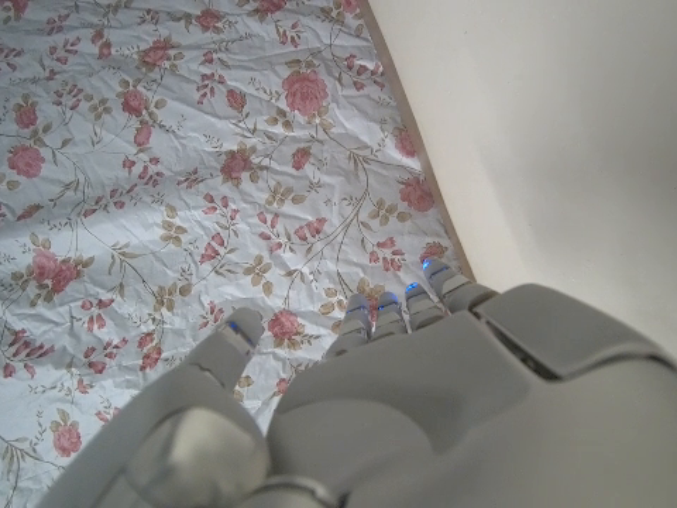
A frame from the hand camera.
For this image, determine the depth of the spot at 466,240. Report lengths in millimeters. The spot at 466,240 sits about 377 mm away.
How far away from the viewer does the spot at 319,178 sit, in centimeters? The spot at 319,178 sits about 56.0 cm away.
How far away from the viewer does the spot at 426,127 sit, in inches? Around 15.1 in.
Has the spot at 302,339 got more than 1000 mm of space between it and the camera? no
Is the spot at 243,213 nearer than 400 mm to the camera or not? no
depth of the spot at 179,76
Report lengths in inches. Depth: 25.4 in.
